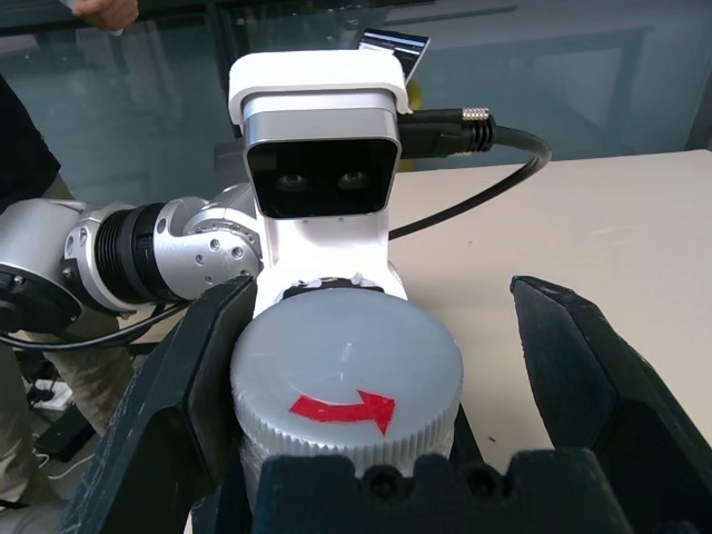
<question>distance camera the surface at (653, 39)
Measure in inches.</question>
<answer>Around 38.3 in.</answer>
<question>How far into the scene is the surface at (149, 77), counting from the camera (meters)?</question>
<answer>Around 0.989 m.</answer>
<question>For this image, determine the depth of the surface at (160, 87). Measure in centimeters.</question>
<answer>Around 100.3 cm.</answer>
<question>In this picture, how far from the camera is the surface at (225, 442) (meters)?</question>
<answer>Around 0.094 m.</answer>
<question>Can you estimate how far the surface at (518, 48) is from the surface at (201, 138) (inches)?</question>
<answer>Around 30.4 in.</answer>
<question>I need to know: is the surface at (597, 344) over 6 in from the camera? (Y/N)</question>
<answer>N.</answer>
